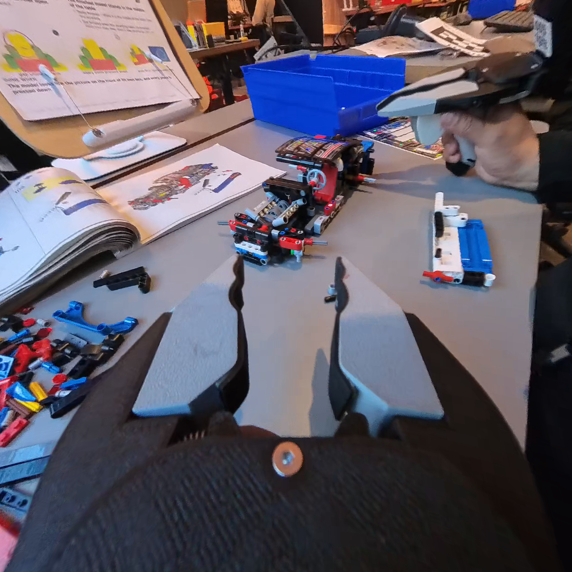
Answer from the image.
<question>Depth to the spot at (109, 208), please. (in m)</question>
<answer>0.292 metres</answer>
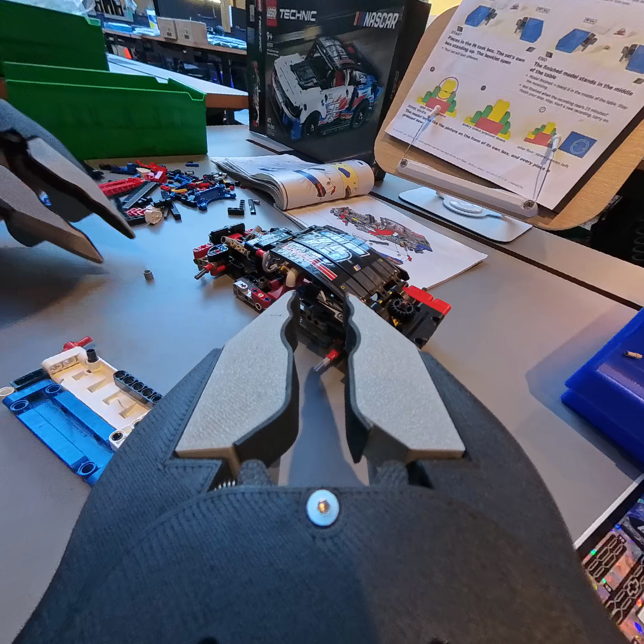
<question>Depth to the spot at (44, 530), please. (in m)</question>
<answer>0.131 metres</answer>
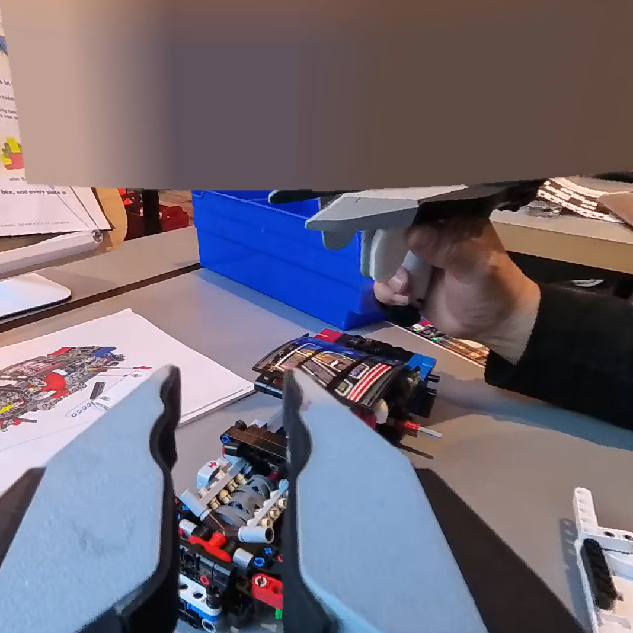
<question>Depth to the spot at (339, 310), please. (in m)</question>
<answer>0.513 metres</answer>
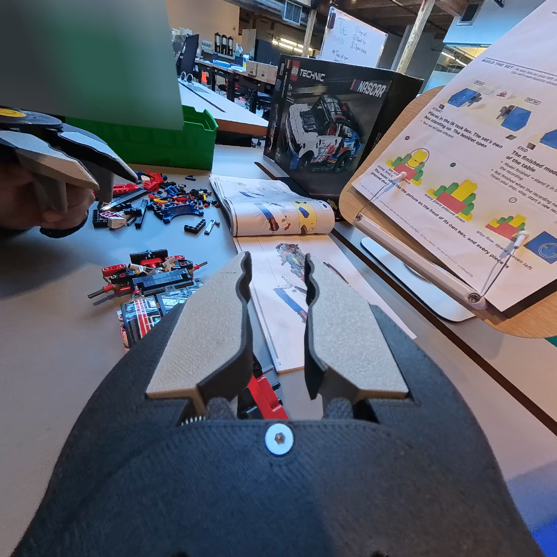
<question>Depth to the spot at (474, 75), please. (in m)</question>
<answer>0.329 metres</answer>
